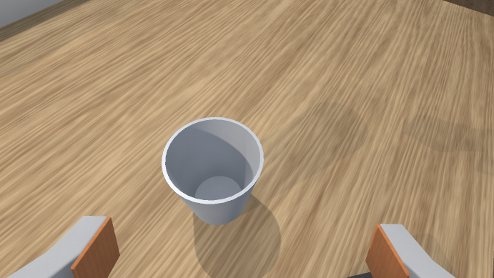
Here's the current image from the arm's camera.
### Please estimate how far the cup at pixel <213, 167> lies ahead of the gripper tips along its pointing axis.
18.4 cm

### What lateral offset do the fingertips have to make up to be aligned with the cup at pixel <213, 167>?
left 4.5 cm

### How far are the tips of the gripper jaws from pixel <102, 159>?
29.1 cm

